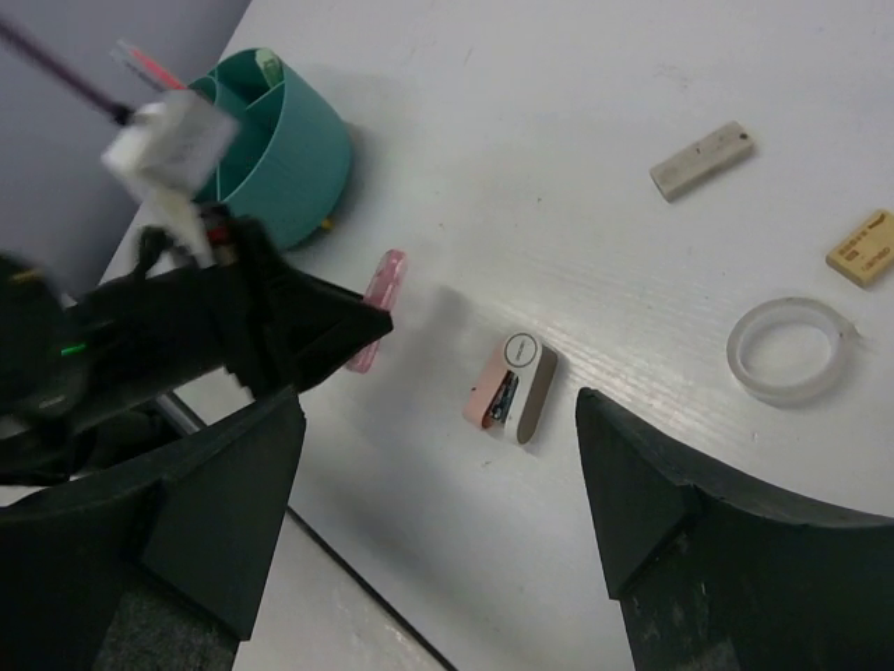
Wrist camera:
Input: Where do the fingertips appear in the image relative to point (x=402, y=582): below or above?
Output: above
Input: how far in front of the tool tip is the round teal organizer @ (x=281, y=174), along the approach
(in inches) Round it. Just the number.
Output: 10
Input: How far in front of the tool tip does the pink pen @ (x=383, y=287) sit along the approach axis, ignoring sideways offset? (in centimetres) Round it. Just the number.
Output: 17
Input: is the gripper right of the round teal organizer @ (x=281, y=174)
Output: yes
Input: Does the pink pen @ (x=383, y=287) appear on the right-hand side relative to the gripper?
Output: no
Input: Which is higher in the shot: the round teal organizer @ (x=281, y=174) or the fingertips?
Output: the round teal organizer @ (x=281, y=174)
